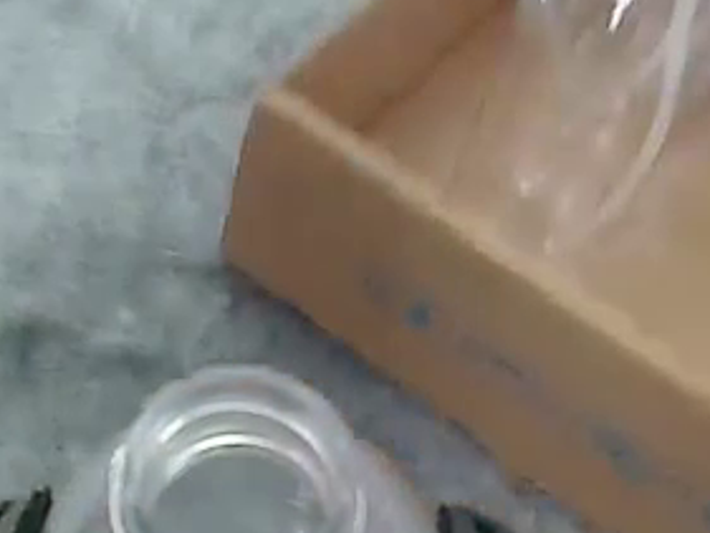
**Out of the surface at (314, 23) and the surface at (420, 455), which one is the farther away?**
the surface at (314, 23)

**Which of the surface at (511, 352) or the surface at (87, 1) is the shorter distance from the camera?**
the surface at (511, 352)

**What distance is the surface at (175, 160) from the camera at?**
31.5 centimeters

**Along the viewing direction, how far away is the surface at (635, 493)?**
25.8 centimeters

**what depth is the surface at (41, 440) at**
25.3 centimeters

**Between the surface at (41, 440) and the surface at (420, 455), how far is it?**
9.0 centimeters

**Give an estimate of the distance between the surface at (314, 23) and the surface at (511, 352).**
15.5 centimeters

